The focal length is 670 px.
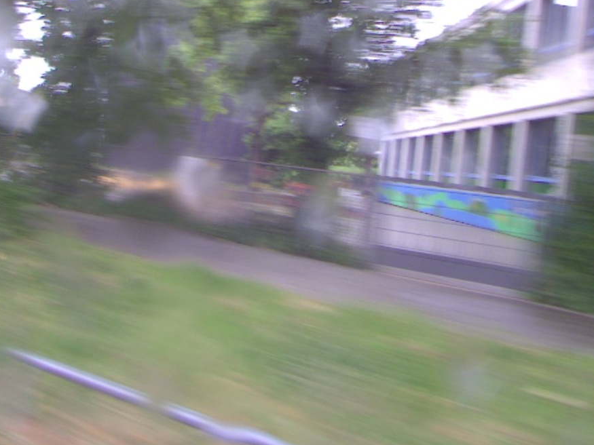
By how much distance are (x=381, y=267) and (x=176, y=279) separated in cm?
406

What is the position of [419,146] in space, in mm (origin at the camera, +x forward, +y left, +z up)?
(31541, -5730, 3473)

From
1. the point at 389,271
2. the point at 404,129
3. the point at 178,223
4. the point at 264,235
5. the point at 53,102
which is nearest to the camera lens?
the point at 389,271

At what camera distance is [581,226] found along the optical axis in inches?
321

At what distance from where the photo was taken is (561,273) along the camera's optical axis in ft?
26.9

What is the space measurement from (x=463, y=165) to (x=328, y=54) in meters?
17.2

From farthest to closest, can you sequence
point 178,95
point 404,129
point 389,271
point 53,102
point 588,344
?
1. point 404,129
2. point 178,95
3. point 53,102
4. point 389,271
5. point 588,344

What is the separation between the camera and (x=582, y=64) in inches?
668

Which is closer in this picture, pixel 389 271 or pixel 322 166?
pixel 389 271

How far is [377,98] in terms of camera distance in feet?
33.6

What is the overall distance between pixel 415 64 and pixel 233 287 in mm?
5988

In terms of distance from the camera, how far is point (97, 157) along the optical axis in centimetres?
1393

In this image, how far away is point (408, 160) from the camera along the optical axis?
34246mm

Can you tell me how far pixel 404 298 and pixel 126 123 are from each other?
6.33m

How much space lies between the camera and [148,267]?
760cm

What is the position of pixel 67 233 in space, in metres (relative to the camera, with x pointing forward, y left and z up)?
(9.43, 3.25, -0.14)

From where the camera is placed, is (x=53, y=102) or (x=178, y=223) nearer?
(x=178, y=223)

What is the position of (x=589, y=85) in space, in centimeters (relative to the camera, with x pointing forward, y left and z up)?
(1652, -720, 326)

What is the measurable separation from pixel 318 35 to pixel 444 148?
700 inches

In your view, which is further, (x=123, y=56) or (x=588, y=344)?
(x=123, y=56)

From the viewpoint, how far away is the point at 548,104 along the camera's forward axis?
1860 centimetres

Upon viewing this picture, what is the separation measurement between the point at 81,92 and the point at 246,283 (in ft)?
21.9

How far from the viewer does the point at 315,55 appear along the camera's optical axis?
9.87 metres
